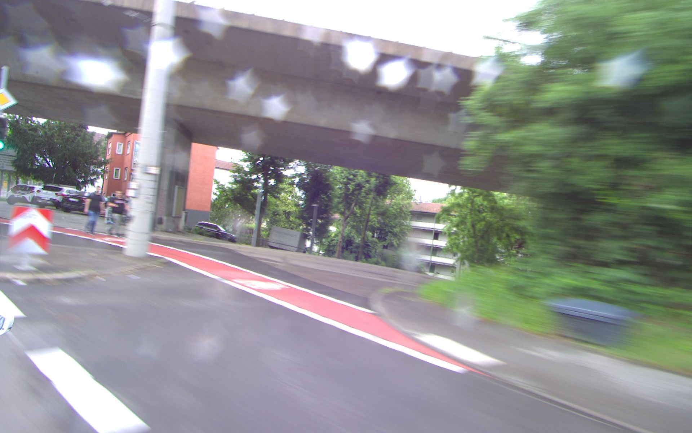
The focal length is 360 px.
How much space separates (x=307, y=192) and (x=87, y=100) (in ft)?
63.9

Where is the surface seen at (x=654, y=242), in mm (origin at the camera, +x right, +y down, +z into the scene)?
(5985, 305, 6929)

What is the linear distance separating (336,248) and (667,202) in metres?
41.2

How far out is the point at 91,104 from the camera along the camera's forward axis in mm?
20648

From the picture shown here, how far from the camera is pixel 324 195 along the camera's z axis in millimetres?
35649

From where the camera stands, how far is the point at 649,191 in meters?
7.08

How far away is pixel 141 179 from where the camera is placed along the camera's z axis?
972cm

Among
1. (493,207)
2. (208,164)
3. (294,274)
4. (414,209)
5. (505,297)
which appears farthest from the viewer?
(414,209)

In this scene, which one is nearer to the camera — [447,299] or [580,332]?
[580,332]

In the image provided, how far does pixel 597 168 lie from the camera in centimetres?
745

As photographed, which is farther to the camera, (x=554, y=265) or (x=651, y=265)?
(x=554, y=265)

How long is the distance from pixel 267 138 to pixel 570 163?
62.4 ft

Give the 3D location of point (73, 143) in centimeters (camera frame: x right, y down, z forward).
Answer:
(-2519, -729, 3270)

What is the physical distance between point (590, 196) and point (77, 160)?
39.9 m

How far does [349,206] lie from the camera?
4337cm

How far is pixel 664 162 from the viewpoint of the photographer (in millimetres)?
6657

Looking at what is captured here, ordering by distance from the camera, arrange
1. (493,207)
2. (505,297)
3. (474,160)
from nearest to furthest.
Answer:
(505,297) < (474,160) < (493,207)

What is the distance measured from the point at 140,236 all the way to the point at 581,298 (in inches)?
427

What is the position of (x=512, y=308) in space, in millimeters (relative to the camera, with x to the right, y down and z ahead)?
(3594, 1733, 7763)

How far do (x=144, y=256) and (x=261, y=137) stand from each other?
1500cm

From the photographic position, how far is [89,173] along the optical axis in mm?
33921

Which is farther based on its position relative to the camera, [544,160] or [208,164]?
[208,164]

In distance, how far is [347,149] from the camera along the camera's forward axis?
2391 cm
